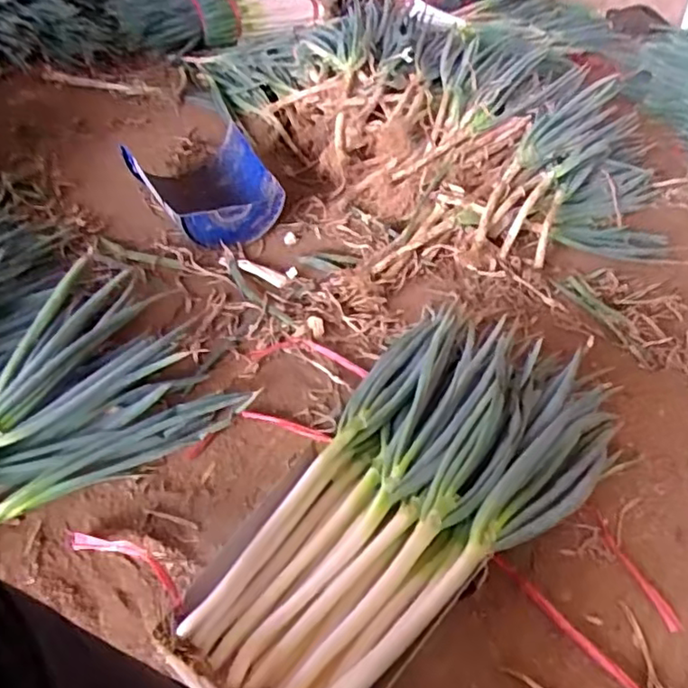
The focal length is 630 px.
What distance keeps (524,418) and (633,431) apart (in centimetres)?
33.9

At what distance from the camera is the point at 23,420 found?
3.546 feet

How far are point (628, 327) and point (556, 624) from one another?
0.813 meters

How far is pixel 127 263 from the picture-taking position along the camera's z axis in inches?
61.82

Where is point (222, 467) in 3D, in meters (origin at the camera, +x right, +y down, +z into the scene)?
(-0.218, 0.221, 1.130)

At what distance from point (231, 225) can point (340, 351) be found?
1.580ft

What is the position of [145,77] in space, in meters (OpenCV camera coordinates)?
(-0.822, -1.106, 2.611)

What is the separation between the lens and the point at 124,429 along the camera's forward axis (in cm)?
113.0

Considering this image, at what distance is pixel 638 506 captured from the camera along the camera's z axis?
112.7 cm

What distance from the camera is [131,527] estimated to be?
1.026 metres

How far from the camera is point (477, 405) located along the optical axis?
3.520 feet

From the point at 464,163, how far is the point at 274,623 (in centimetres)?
138.4

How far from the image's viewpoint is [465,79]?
2.049m

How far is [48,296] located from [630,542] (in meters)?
1.222

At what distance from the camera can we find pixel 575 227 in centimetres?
181.0

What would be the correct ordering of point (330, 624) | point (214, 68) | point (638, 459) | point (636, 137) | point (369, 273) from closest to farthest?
point (330, 624) → point (638, 459) → point (369, 273) → point (636, 137) → point (214, 68)

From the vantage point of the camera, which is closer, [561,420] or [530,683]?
[530,683]

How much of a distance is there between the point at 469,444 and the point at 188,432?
1.667ft

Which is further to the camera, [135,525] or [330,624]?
[135,525]

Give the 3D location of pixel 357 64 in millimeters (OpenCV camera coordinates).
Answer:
(46, -923, 2080)

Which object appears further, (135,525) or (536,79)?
(536,79)

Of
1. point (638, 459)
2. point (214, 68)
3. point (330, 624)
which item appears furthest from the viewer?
point (214, 68)

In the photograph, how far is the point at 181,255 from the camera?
1.598 metres
